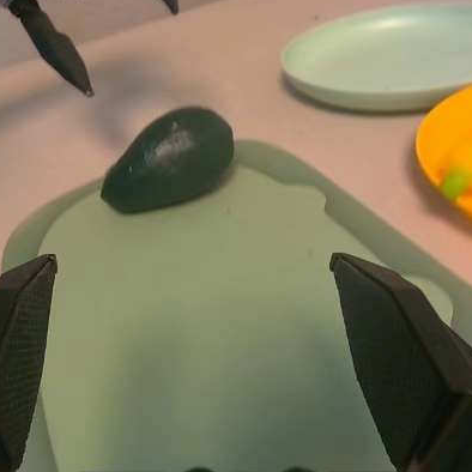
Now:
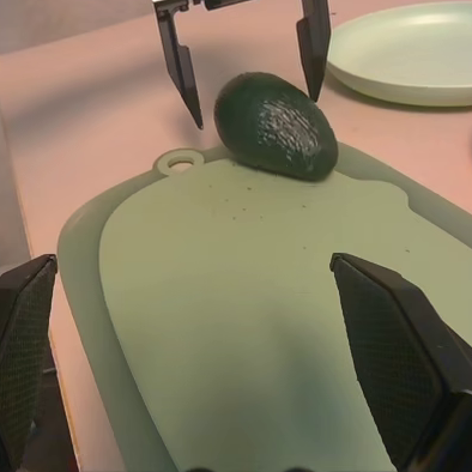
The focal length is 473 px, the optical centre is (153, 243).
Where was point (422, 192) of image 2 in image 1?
[341, 196]
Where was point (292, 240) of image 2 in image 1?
[208, 242]
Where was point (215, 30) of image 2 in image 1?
[199, 39]
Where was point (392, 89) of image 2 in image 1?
[337, 94]
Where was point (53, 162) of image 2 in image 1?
[23, 170]
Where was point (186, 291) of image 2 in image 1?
[102, 290]
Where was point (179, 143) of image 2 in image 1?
hidden
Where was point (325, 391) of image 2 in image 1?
[195, 382]
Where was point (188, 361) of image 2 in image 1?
[86, 352]
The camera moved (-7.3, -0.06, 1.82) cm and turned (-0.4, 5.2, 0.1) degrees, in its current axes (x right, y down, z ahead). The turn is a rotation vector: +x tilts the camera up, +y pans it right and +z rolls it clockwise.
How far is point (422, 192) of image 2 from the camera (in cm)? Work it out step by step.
In image 1: (341, 196)
Lens distortion: small
With the camera's turn undone = (341, 196) rotated by (0.4, -5.2, -0.1) degrees = (293, 194)
Disparity in x = 293 - 422 = -129 px
Pixels from centre = 293 - 153 = 140 px
Depth = (focal length * move right - pixels from centre * move ahead) / disparity = (473 * (-7.3) - 140 * 1.82) / (-129) = (-3452.9 - 254.8) / (-129) = -3707.7 / (-129) = 28.7 cm
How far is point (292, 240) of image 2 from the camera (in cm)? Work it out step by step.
In image 1: (208, 242)
Lens distortion: small
With the camera's turn undone = (208, 242) rotated by (0.4, -5.2, -0.1) degrees = (165, 239)
Disparity in x = 165 - 292 = -127 px
Pixels from centre = 165 - 153 = 12 px
Depth = (focal length * move right - pixels from centre * move ahead) / disparity = (473 * (-7.3) - 12 * 1.82) / (-127) = (-3452.9 - 21.84) / (-127) = -3474.74 / (-127) = 27.4 cm
